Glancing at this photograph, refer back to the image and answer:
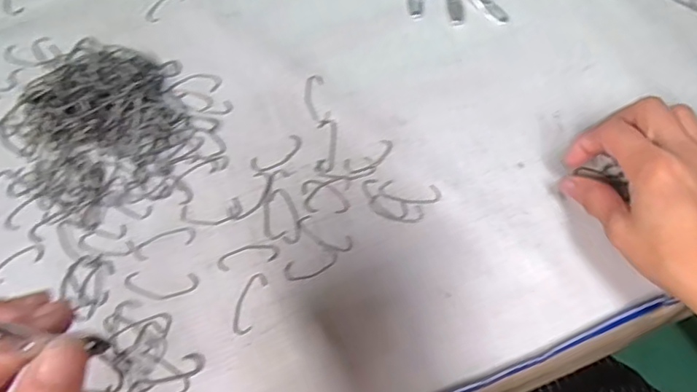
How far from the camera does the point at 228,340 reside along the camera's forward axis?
0.344 m

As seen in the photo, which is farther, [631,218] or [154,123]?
[154,123]

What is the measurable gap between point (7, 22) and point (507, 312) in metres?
0.438

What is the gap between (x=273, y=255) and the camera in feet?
1.184

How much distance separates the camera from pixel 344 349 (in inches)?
13.45

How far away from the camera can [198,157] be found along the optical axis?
384 millimetres

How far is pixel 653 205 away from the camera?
0.284 metres

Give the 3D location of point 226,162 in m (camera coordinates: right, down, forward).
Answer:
(-0.088, -0.024, 0.383)

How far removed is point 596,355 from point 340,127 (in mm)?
239

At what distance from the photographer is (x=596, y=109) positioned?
38.4cm

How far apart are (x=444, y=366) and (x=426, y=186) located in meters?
0.120

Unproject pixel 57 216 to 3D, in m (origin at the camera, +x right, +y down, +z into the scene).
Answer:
(-0.204, 0.015, 0.374)

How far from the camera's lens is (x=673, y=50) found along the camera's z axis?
0.397 meters

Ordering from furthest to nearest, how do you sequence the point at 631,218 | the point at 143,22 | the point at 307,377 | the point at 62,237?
the point at 143,22 → the point at 62,237 → the point at 307,377 → the point at 631,218

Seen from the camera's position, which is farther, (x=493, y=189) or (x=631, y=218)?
(x=493, y=189)

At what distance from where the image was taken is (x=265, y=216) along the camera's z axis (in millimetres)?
369

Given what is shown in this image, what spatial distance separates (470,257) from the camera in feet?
1.168

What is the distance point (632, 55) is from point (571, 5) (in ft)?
0.198

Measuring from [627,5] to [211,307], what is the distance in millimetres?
380

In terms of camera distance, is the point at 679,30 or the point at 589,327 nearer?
the point at 589,327

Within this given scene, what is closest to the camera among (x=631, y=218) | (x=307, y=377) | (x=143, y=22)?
(x=631, y=218)

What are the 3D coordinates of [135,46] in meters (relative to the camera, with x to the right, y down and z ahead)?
(-0.164, -0.115, 0.414)

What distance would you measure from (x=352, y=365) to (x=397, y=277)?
0.064 meters
